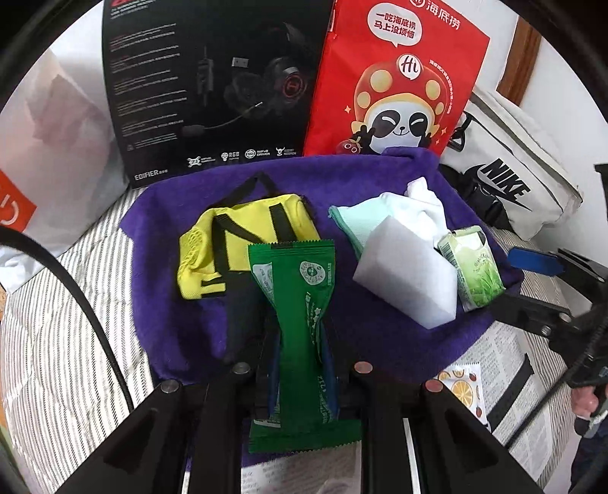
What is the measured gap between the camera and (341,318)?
0.16 m

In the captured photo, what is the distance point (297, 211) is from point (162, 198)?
11.3cm

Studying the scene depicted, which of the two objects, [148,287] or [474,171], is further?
[474,171]

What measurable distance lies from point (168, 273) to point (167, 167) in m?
0.14

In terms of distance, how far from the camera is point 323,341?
9.8 centimetres

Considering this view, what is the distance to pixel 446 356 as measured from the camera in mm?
119

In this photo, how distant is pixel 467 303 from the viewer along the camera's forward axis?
0.17 metres

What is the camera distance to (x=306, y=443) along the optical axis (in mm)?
83

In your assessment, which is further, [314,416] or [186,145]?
[186,145]

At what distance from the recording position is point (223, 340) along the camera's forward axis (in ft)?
0.44

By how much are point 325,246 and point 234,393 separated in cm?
8.5

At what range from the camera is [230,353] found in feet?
0.42

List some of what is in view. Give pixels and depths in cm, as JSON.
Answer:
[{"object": "yellow pouch", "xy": [235, 243], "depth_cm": 16.5}, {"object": "green packet", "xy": [300, 304], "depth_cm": 11.3}, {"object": "purple towel", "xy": [380, 342], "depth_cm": 15.1}]

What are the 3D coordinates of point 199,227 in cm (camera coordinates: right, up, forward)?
(-7.0, 2.5, 14.9)

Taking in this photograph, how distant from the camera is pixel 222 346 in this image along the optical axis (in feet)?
0.44

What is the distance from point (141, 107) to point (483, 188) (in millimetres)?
448

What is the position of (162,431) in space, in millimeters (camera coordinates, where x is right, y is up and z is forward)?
(-39, -48, 45)

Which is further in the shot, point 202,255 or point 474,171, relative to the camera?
point 474,171
